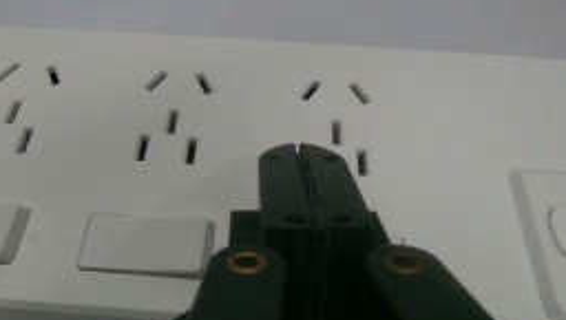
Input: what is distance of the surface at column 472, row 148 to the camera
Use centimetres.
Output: Maybe 13.0cm.
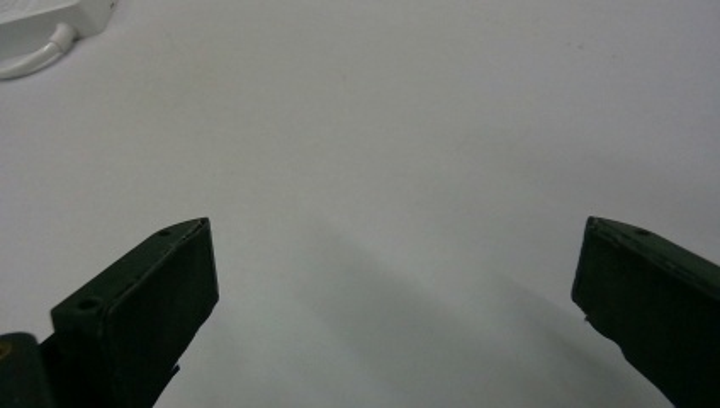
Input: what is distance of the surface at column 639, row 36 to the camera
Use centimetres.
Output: Maybe 18.3cm.
